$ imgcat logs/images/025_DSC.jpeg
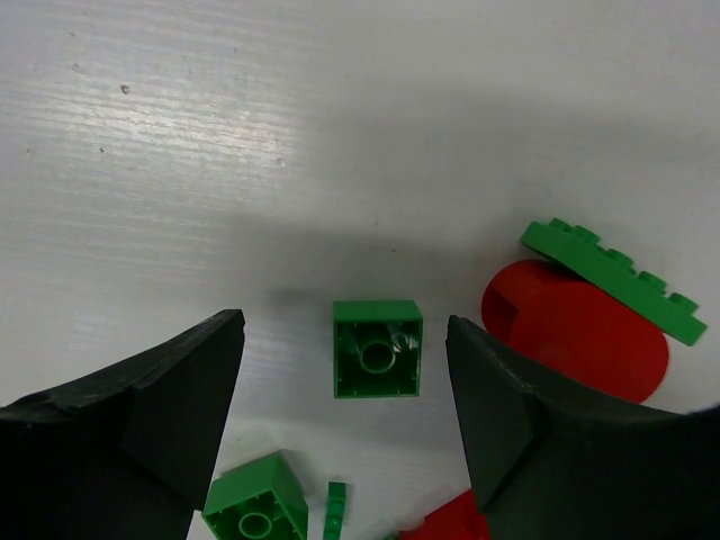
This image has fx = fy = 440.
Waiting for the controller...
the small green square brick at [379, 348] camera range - 16.2 centimetres
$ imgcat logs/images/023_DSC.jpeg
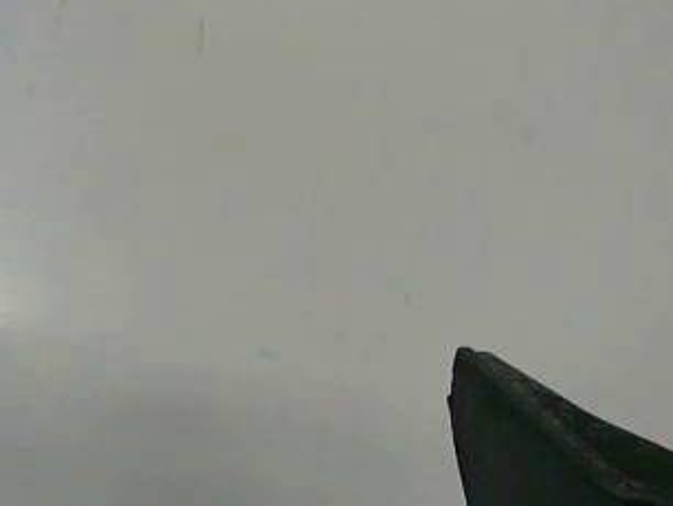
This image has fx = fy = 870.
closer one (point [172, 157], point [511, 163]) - point [172, 157]
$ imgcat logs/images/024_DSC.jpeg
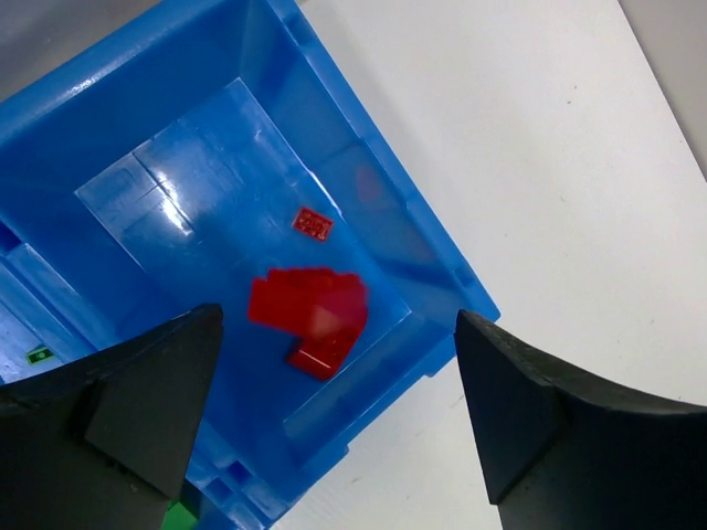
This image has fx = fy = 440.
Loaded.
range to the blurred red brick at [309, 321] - 27.6 centimetres
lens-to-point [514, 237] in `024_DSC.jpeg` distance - 35.2 centimetres
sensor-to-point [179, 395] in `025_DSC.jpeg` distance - 9.9 centimetres
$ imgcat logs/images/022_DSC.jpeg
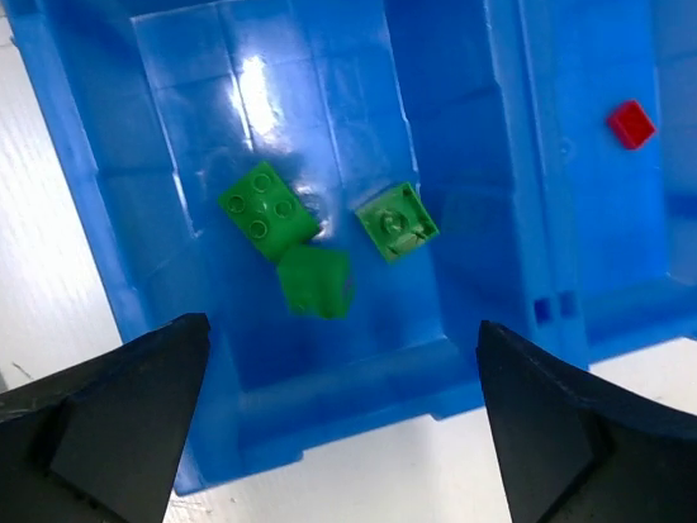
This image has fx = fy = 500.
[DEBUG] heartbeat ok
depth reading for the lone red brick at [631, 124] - 28.4 centimetres
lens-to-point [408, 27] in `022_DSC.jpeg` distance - 23.3 centimetres
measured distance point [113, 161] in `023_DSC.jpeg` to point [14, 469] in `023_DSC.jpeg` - 13.9 centimetres
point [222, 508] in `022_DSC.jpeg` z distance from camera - 29.8 centimetres
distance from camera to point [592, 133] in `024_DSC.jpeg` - 36.4 centimetres
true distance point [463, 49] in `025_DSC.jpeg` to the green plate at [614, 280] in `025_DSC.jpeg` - 9.4 centimetres
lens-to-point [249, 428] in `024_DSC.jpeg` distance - 23.5 centimetres
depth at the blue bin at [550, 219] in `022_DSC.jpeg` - 17.6 centimetres
